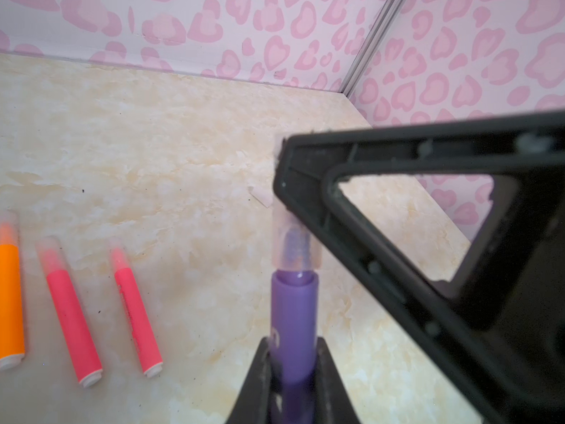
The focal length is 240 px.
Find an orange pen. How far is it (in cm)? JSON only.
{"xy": [8, 313], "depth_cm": 19.0}
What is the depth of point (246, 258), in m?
0.314
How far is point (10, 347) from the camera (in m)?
0.181
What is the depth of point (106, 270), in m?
0.245
